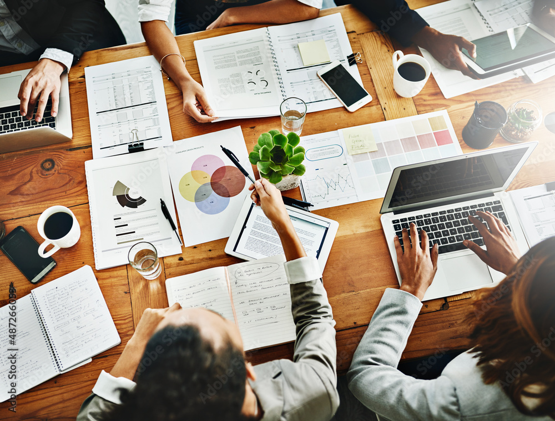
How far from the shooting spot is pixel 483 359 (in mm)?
825

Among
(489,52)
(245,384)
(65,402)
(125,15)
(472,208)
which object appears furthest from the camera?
(125,15)

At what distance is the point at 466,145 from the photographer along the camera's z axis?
113 cm

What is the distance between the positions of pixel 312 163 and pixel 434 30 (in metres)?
0.70

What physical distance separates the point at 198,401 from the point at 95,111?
1.03 metres

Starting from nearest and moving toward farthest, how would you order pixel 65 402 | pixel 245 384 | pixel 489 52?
pixel 245 384
pixel 65 402
pixel 489 52

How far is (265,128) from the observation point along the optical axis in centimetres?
115

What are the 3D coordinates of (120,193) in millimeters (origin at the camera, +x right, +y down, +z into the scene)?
(-516, -58, 1067)

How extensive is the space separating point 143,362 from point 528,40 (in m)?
1.63

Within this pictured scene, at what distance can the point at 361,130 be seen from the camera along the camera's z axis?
114 centimetres

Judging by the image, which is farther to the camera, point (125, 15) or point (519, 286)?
point (125, 15)

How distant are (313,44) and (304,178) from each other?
0.55 m

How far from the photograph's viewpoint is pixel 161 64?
1211 millimetres

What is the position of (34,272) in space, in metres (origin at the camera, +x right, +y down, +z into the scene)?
(-0.73, 0.19, 0.97)

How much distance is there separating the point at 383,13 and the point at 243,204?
0.90 m

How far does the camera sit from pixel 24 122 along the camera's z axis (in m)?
1.13

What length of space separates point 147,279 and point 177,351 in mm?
357

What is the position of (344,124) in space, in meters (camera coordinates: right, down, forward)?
(0.24, -0.31, 1.16)

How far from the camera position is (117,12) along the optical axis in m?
2.20

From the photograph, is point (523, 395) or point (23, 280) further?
point (23, 280)

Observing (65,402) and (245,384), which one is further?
(65,402)

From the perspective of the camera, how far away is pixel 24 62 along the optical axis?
1.25m

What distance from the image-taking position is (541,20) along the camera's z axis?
1.24 m
